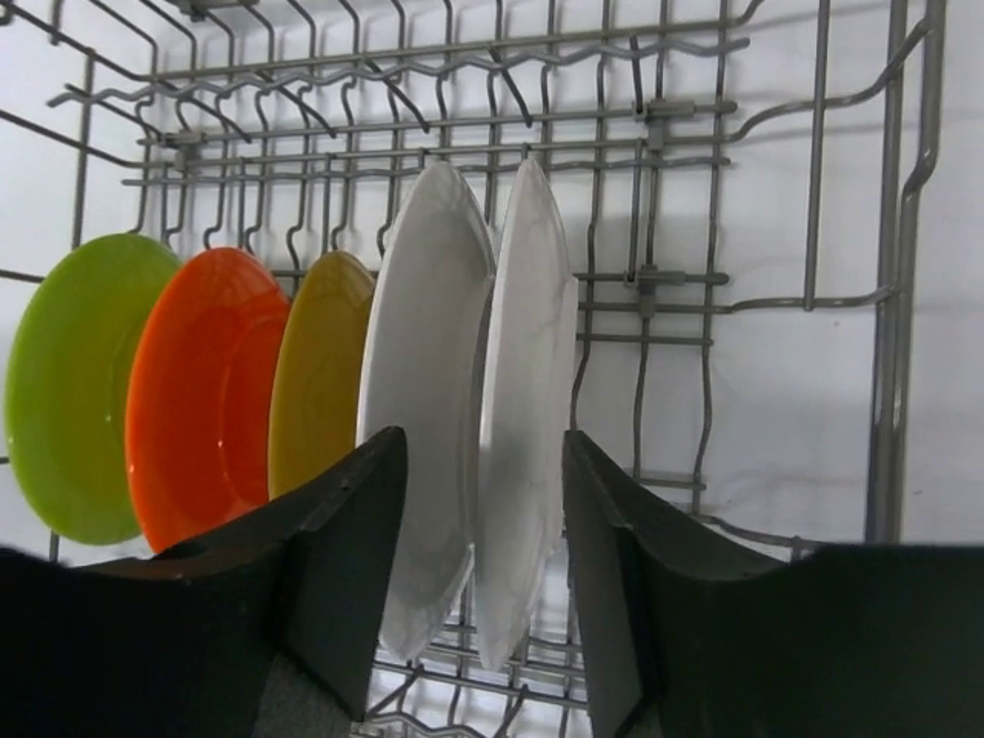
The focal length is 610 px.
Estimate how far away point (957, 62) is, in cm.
27.1
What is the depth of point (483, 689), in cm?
31.6
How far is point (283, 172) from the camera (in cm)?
35.8
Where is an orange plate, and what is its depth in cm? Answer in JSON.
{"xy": [209, 342], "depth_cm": 23.7}
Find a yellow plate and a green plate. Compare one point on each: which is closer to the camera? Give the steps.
Yellow plate: pixel (319, 365), depth ~ 21.2 cm
Green plate: pixel (86, 314), depth ~ 24.5 cm
Comparison: 21.2 < 24.5
Closer to the camera: yellow plate
